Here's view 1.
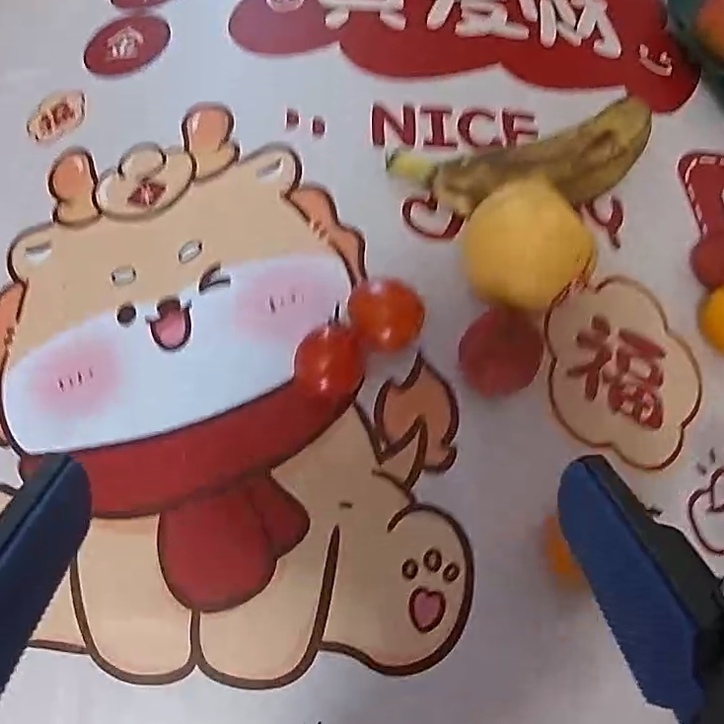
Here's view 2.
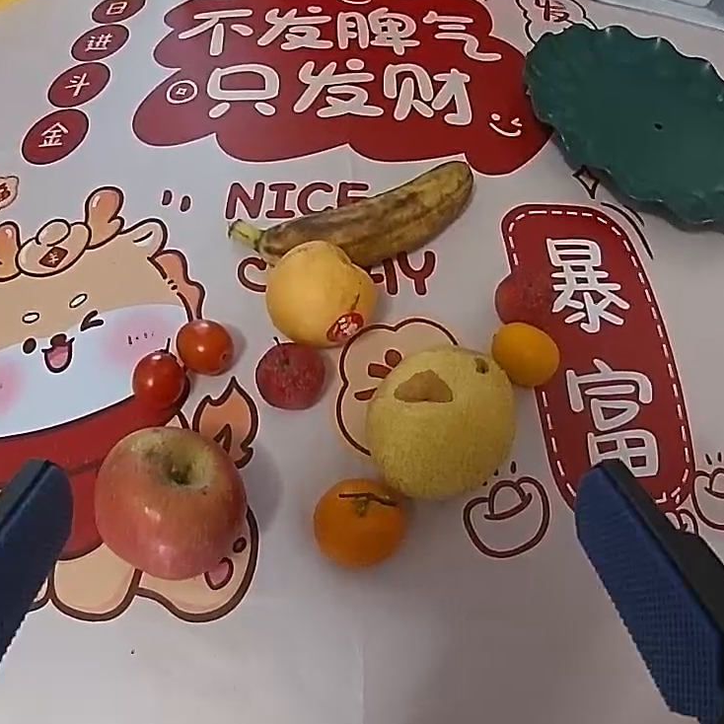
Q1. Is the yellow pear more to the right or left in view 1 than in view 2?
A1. Right.

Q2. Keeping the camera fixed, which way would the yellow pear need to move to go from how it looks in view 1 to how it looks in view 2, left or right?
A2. Left.

